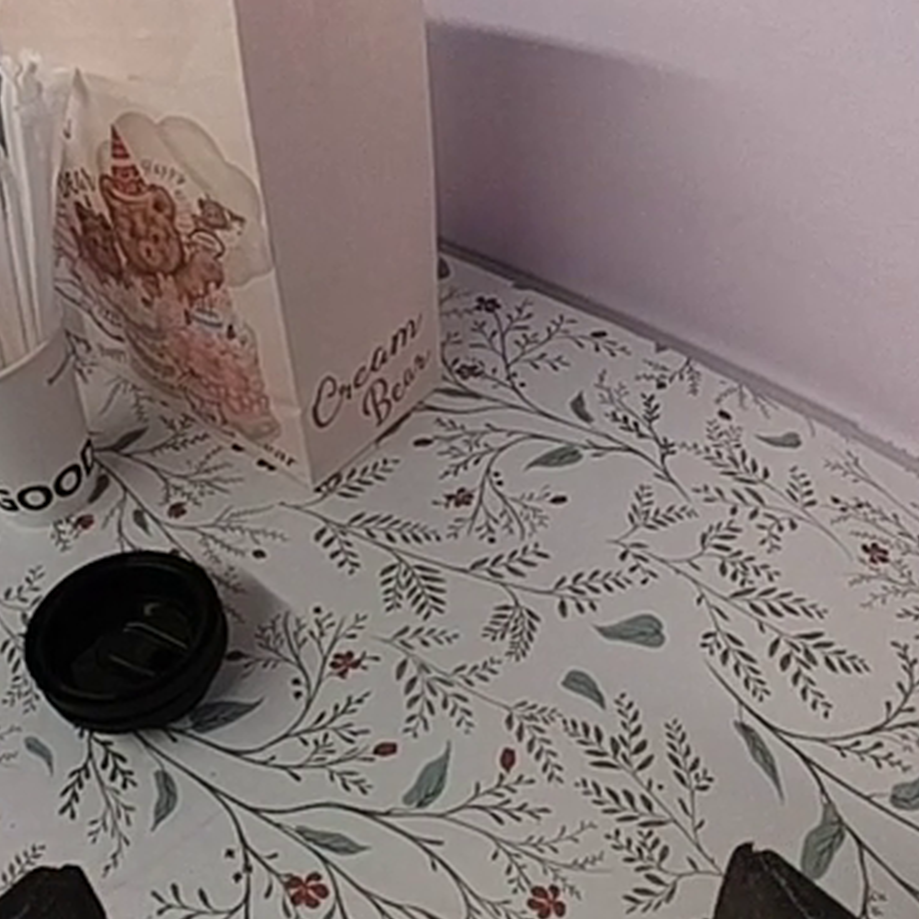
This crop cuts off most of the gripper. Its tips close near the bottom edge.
Give me the side offset to the cup @ (13, 422), measured from the fingertips. Answer in cm. Leave out the unit. Count right as positive. -18.3
Give me the side offset to the black lid @ (130, 632), measured from the fingertips. Answer in cm. Leave out the unit. Count right as positive. -11.9
Give me the side offset to the paper bag @ (248, 200), measured from the fingertips. Answer in cm. Leave out the unit. Positive means right. -5.9
What forward distance along the gripper's pointing direction separates the fingertips from the black lid @ (130, 632)? Answer in cm. Leave out the unit. 24.9
In the hand cam, gripper up or down to aim squarely at the paper bag @ (248, 200)? up
Determine if the end effector, advanced 20cm along its pointing direction, would still be short of the paper bag @ (248, 200). True or false? true
